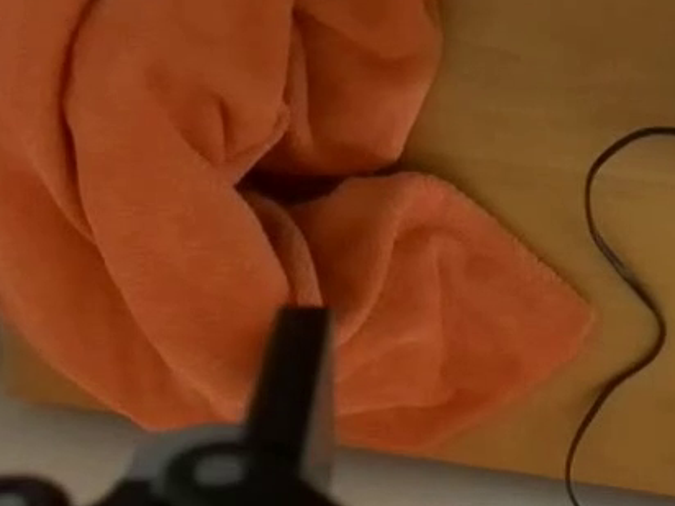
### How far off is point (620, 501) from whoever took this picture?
0.738 meters.

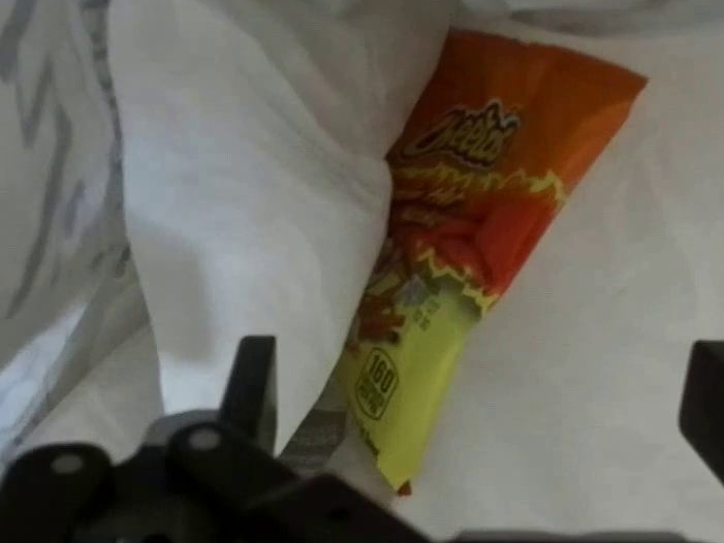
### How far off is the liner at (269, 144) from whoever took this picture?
0.185 meters.

